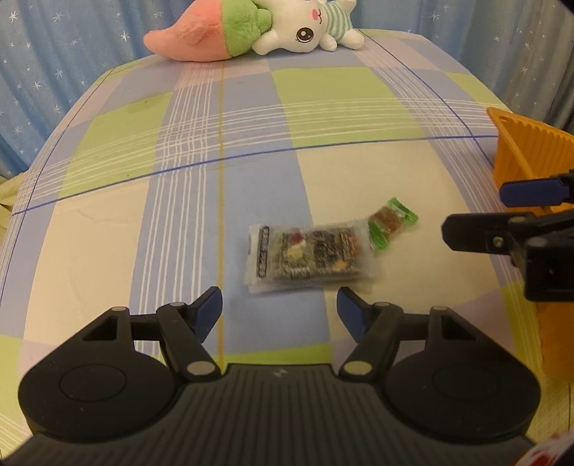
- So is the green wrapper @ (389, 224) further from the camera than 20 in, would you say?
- No.
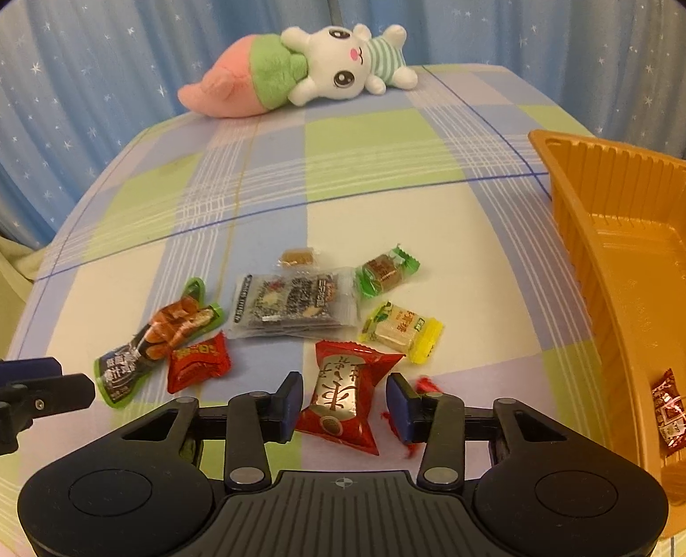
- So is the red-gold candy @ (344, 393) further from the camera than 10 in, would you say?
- No.
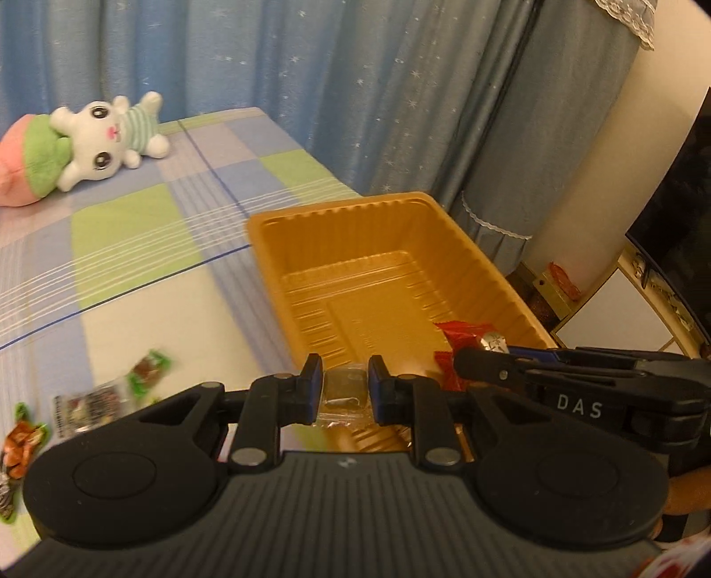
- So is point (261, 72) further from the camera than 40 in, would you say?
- No.
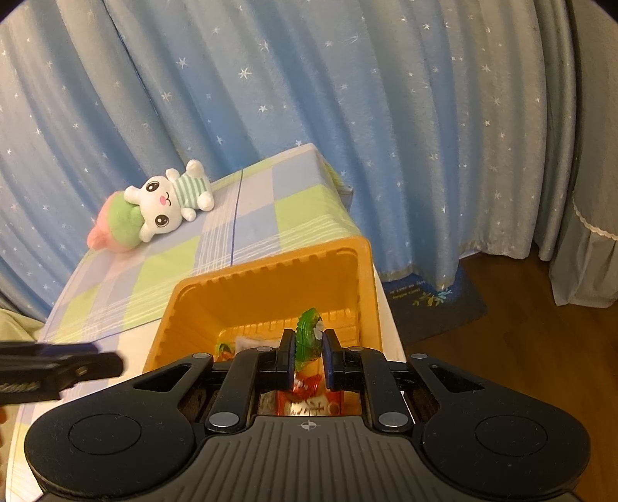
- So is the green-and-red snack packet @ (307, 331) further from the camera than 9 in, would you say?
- No.
